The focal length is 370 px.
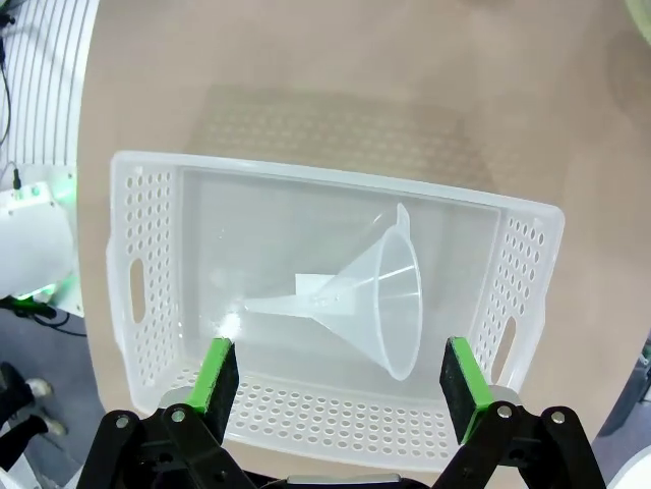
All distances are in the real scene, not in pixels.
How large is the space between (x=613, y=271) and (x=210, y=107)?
36.9 cm

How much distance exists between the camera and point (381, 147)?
0.26m

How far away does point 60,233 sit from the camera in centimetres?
44.6

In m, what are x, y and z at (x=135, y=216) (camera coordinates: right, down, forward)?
(-0.138, -0.025, 0.241)

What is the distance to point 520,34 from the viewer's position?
22.1 cm

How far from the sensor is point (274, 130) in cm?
26.8

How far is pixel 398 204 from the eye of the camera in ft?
0.89

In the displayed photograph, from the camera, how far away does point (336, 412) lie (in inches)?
11.79

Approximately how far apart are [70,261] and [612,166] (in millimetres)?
672

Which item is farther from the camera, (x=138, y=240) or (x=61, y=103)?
(x=61, y=103)

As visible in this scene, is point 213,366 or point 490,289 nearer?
point 213,366

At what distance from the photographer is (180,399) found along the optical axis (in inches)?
4.12

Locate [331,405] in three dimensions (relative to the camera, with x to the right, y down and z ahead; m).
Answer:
(0.003, 0.136, 0.307)

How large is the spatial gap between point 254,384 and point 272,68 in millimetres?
272

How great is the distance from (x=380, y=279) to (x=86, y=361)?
1784 millimetres

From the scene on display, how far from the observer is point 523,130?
24.1 centimetres

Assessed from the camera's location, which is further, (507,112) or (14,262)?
(14,262)
